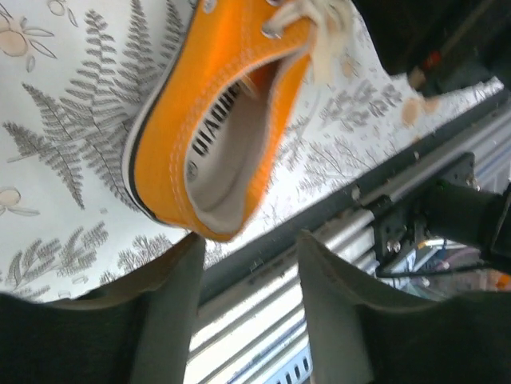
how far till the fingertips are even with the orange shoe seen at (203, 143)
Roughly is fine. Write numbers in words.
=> Two inches
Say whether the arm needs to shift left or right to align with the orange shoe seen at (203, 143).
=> Left
